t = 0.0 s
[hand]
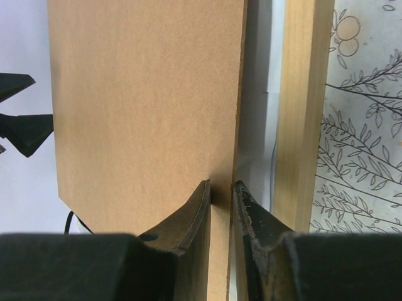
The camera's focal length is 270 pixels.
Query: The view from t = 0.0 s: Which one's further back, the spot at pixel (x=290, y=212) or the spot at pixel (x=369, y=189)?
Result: spot at pixel (x=290, y=212)
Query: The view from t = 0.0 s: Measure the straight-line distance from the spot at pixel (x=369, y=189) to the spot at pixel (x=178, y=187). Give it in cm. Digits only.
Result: 11.8
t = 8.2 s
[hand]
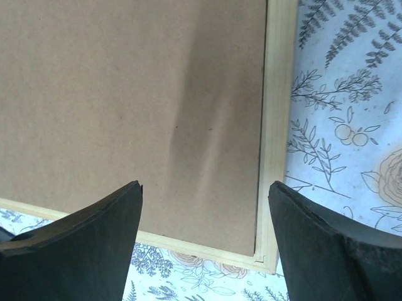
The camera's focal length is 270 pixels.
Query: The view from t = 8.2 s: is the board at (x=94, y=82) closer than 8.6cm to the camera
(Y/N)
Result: N
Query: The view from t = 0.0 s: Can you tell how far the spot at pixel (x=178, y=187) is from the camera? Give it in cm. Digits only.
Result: 18.9
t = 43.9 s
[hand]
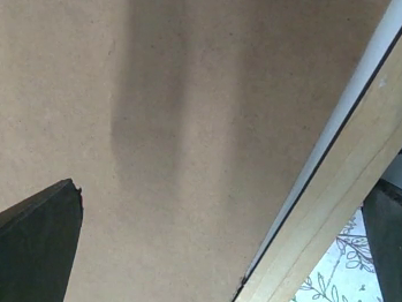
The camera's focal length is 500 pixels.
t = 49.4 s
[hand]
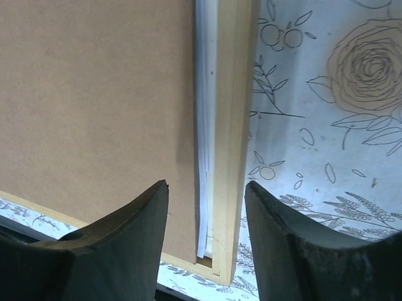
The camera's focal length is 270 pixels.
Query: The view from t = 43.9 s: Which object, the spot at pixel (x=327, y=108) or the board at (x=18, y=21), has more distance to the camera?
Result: board at (x=18, y=21)
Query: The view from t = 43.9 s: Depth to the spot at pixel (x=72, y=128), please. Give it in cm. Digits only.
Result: 18.2
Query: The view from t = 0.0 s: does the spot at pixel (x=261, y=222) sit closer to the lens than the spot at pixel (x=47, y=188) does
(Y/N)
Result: Y
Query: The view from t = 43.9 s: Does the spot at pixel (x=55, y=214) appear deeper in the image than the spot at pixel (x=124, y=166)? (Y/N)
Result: N
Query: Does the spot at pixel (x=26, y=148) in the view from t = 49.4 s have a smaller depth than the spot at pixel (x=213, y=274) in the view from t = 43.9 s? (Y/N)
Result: N
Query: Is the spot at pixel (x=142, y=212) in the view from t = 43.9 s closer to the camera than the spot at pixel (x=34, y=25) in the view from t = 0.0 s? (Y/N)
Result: Y
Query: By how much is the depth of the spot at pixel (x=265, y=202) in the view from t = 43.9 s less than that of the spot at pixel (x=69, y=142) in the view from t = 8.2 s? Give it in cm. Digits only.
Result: 7.0
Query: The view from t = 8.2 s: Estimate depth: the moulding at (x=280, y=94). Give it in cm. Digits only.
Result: 16.2
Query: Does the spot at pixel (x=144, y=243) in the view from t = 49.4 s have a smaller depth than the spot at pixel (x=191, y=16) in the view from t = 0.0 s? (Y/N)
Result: Y
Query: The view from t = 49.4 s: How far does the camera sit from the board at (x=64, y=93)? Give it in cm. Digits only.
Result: 18.6
